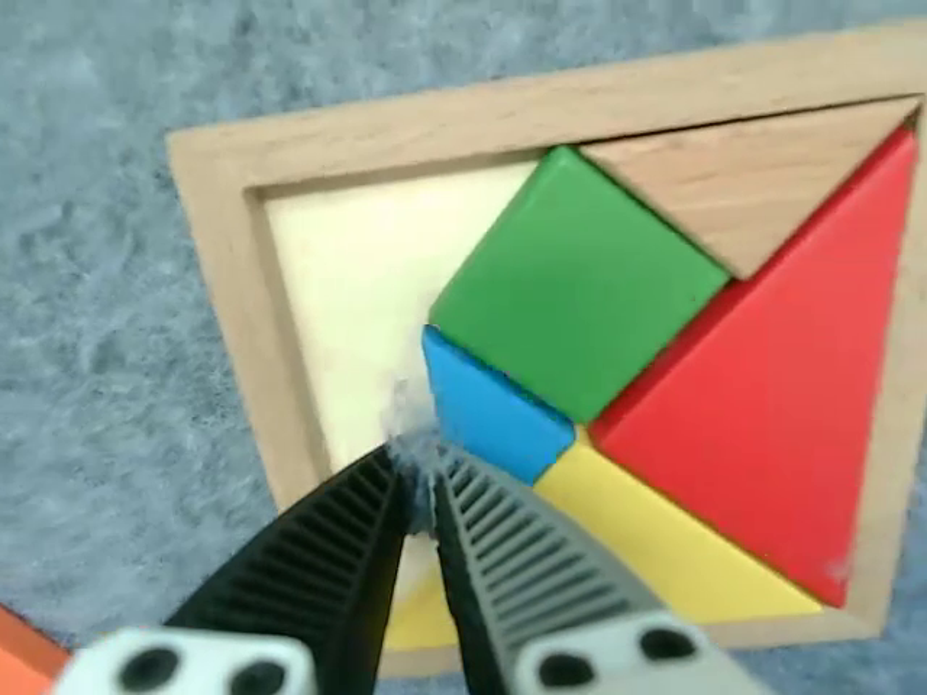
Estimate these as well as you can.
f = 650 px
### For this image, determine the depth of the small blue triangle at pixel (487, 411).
Approx. 11.3 centimetres.

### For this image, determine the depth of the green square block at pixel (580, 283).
Approx. 10.4 centimetres.

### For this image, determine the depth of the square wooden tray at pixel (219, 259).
Approx. 10.6 centimetres.

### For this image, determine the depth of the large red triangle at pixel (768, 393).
Approx. 11.2 centimetres.

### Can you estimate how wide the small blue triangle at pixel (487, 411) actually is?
Approx. 1.5 centimetres.

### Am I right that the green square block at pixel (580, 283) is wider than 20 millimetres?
Yes.

